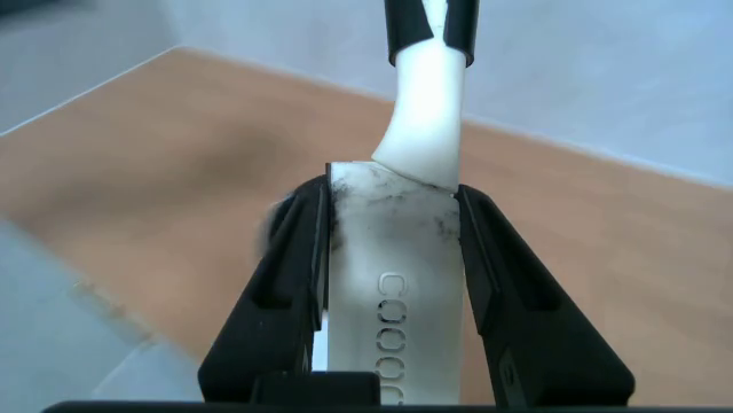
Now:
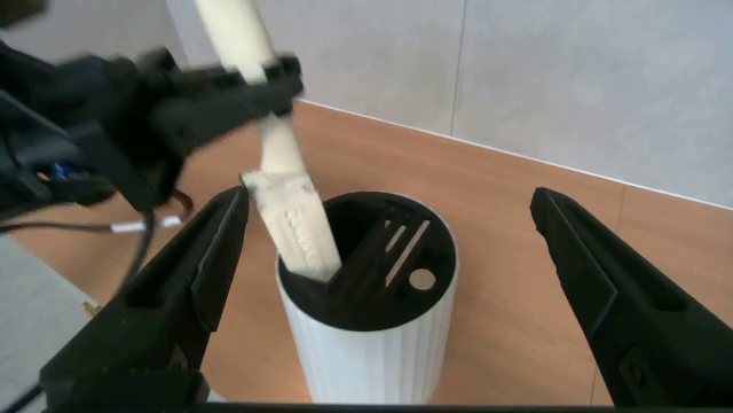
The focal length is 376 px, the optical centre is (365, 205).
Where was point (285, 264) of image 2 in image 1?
moved
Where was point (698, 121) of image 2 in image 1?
[706, 94]
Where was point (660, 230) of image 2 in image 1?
[660, 208]
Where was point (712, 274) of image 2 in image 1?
[712, 254]
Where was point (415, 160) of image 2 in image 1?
hidden
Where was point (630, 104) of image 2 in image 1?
[636, 77]
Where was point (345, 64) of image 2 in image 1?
[339, 35]
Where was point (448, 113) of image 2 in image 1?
hidden
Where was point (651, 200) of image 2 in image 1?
[652, 177]
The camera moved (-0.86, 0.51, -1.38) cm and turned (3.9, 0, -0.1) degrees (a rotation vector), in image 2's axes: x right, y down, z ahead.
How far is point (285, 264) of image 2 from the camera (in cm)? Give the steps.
Match in image 1: it moved, so can't triangulate
Depth by eye ≈ 29.9 cm
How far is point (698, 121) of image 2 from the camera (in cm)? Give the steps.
Match in image 1: (706, 94)
Lens distortion: small
Corrected for the turn = (706, 94) rotated by (-3.9, 0, 0.1) degrees = (700, 122)
Shift in x = 700 − 698 = 2 px, too small to triangulate
Depth by eye ≈ 49.7 cm
